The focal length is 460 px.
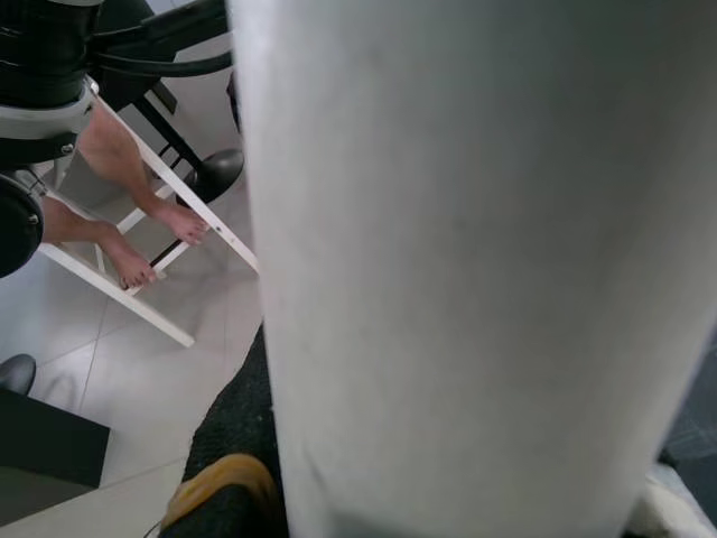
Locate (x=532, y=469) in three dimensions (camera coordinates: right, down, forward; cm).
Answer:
(2.4, 2.8, 6.0)

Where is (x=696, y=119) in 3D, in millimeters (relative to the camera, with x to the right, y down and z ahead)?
(35, -15, 47)

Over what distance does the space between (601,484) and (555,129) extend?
0.050 metres

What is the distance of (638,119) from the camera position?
46 millimetres

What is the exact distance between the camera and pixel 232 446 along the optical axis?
6.8cm

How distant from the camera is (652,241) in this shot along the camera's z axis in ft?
0.164

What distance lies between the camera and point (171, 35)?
0.193 meters

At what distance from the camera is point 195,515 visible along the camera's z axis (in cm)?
6.1

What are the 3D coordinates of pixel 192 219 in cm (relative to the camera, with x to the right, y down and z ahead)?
(-44.3, -11.3, 119.8)

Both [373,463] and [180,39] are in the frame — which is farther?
[180,39]

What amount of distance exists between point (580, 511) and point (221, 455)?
53 mm

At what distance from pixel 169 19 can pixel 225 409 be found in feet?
0.603

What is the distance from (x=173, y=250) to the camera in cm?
124.3

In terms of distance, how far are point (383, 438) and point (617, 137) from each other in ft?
0.150

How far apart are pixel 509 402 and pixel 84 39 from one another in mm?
204

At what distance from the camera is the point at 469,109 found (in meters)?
0.047

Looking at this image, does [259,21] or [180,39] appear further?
[180,39]

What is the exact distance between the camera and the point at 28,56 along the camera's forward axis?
0.167 meters

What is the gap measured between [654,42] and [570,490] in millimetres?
56

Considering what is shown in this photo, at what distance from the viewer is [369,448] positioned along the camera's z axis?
0.200 ft

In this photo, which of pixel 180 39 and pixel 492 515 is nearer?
pixel 492 515
